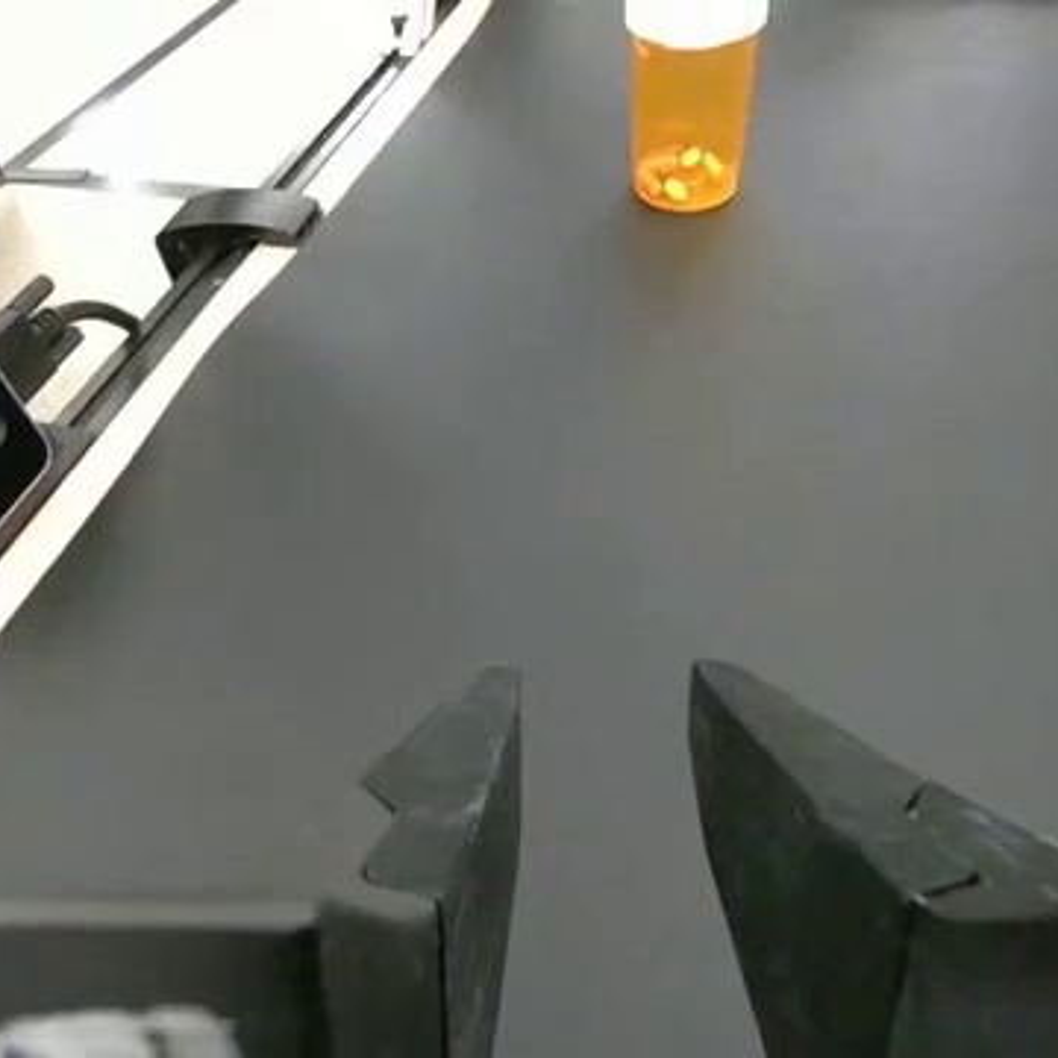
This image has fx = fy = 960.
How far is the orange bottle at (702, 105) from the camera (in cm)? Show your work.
Real size ≈ 3.8 cm
Endpoints: (633, 105), (747, 105)
Size in the image = 747 − 633 = 114 px
Depth = focal length × real size / size in the image = 960 × 3.8 / 114 = 32.0 cm
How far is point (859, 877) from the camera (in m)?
0.065
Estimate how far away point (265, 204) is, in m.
0.356
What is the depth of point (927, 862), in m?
0.061
